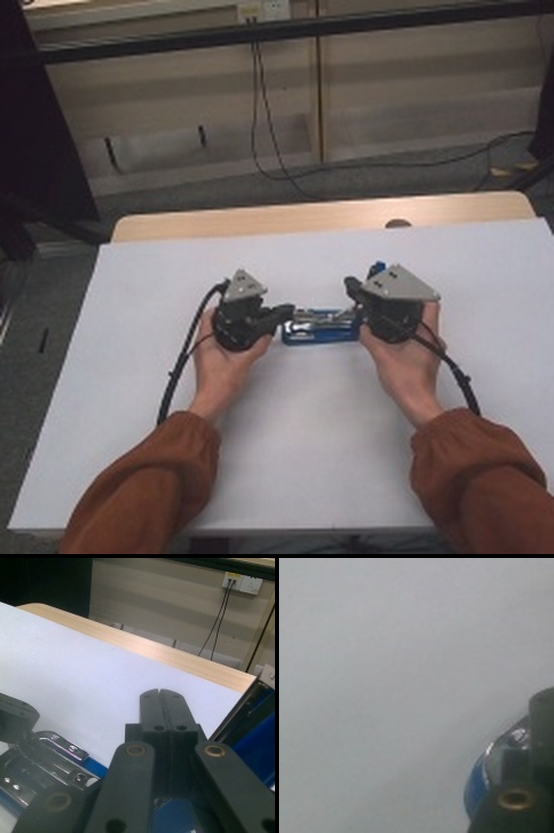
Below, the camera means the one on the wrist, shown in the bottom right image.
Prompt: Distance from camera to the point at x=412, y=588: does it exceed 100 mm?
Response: Yes.

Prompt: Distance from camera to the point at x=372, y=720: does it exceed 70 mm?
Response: Yes.

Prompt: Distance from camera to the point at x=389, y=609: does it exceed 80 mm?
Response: Yes.

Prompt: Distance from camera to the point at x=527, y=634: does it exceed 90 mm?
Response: Yes.

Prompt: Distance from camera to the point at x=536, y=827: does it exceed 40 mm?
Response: Yes.

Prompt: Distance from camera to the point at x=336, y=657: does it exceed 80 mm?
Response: Yes.

